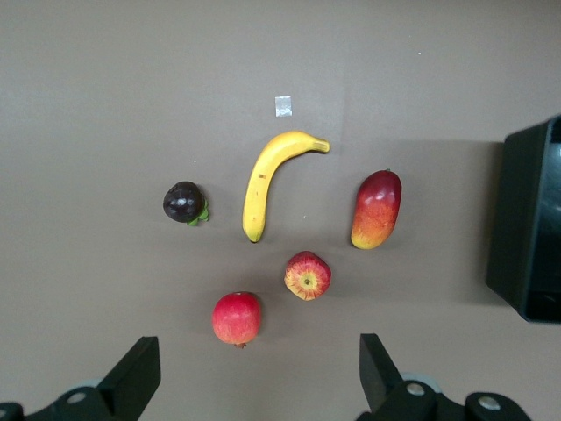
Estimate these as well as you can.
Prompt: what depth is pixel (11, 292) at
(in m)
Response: About 0.591 meters

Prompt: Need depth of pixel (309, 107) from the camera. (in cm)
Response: About 51.6 centimeters

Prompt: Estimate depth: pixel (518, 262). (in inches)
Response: About 16.9 inches

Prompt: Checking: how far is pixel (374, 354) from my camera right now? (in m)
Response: About 0.129 meters

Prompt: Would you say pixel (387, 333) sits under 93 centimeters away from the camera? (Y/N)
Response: Y

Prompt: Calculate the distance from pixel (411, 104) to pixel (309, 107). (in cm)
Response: About 15.3 centimeters

